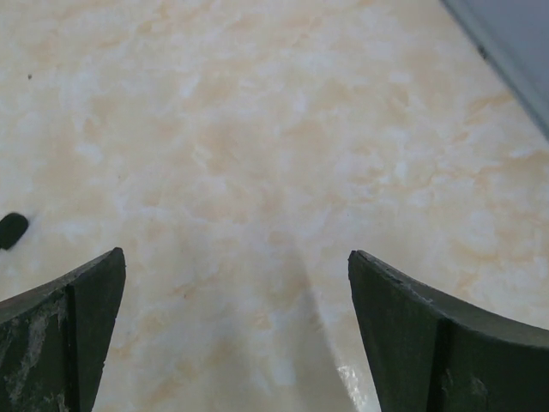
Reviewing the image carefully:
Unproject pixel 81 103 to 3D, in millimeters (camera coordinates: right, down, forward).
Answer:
(-145, -77, 268)

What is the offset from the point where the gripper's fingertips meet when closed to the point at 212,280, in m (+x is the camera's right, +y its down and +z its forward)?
(-0.021, 0.021, 0.063)

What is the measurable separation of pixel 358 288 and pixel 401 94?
7.17 inches

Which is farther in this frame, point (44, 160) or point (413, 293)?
point (44, 160)

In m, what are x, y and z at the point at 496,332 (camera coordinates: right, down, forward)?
(0.043, 0.025, 0.074)

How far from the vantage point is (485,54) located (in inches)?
11.47

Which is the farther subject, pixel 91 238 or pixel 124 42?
pixel 124 42

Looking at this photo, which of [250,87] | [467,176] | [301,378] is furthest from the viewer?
[250,87]

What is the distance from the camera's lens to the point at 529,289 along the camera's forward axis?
0.694 feet

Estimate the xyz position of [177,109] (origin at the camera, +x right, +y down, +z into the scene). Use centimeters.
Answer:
(-7.0, -7.0, 26.6)

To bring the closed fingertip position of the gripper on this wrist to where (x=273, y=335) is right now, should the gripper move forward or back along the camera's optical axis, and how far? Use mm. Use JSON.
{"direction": "forward", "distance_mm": 50}

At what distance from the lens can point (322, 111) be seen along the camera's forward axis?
0.27 m

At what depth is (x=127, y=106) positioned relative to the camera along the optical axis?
26.7 cm

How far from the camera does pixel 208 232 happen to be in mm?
224

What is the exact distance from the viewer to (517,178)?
0.24 metres

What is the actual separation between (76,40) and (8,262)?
0.631 ft

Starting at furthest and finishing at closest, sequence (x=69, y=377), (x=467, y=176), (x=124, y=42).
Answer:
(x=124, y=42) → (x=467, y=176) → (x=69, y=377)

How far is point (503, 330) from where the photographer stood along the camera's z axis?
0.249 feet

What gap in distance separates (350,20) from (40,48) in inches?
10.14

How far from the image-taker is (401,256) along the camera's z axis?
0.22m

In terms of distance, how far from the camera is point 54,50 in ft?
0.96

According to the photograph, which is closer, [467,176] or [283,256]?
[283,256]

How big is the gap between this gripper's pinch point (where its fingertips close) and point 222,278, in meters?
0.07

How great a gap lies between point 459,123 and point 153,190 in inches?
8.29

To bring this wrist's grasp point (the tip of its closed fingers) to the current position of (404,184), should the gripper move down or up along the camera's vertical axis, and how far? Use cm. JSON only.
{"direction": "up", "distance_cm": 3.5}

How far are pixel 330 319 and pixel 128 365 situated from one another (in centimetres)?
11.1
